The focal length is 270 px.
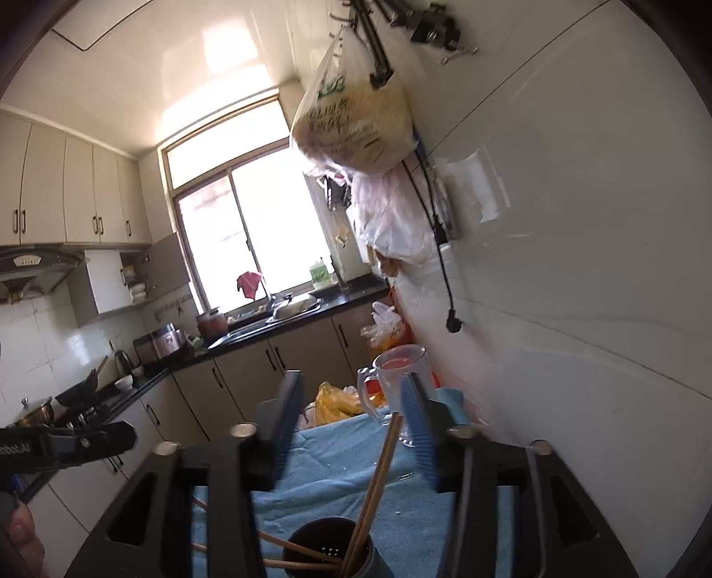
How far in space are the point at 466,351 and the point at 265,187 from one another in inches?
74.11

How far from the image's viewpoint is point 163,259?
1.81 metres

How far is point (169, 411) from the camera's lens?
4.140ft

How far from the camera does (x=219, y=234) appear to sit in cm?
193.0

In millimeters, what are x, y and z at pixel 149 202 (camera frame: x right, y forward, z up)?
(-1706, 1725, 887)

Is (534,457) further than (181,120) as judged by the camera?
No

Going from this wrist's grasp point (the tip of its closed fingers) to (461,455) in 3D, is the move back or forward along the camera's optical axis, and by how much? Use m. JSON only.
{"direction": "back", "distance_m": 0.059}

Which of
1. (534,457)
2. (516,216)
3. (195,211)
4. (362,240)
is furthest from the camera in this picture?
(195,211)

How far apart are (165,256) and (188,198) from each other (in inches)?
20.63

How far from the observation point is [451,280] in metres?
0.58

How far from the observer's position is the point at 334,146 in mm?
428

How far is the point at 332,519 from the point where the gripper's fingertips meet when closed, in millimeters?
172

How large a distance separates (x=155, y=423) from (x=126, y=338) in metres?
0.97

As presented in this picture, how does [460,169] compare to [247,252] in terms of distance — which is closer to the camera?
[460,169]

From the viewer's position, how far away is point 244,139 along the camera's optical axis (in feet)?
5.93

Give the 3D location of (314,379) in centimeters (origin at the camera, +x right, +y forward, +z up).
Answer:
(-19.9, 147.3, -39.5)

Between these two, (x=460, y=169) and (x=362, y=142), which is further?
(x=362, y=142)

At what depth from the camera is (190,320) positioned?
6.256 feet

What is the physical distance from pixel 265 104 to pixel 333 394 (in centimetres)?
230.1

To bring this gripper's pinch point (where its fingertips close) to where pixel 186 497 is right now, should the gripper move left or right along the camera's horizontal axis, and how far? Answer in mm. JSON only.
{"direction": "left", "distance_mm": 48}

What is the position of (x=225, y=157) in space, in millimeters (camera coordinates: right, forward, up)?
(-1022, 1823, 1232)

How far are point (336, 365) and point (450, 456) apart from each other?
1.42 metres

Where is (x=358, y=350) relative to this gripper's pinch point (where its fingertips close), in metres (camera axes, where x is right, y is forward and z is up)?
(0.038, 1.325, -0.193)

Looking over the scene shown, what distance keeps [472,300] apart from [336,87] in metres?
0.48

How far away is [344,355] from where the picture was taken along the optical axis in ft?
4.78

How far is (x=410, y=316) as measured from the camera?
112.6cm

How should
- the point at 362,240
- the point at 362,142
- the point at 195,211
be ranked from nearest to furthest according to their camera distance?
the point at 362,142, the point at 362,240, the point at 195,211
